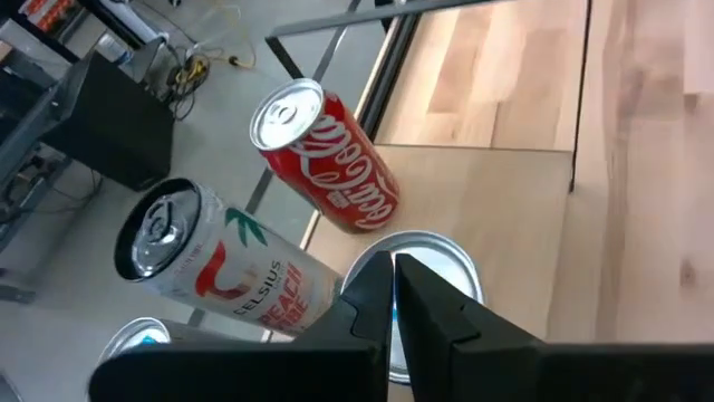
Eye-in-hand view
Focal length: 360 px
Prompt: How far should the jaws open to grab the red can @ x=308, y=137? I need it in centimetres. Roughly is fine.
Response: Best guess: 6 centimetres.

